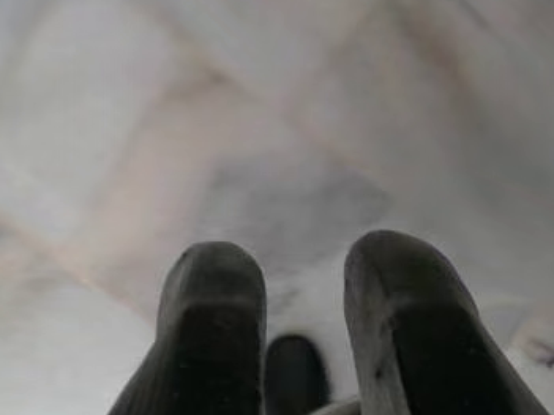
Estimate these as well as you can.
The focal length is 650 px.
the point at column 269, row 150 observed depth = 0.66 meters.
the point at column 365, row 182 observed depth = 0.66 meters.
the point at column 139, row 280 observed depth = 0.64 meters.
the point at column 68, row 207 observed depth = 0.65 meters.
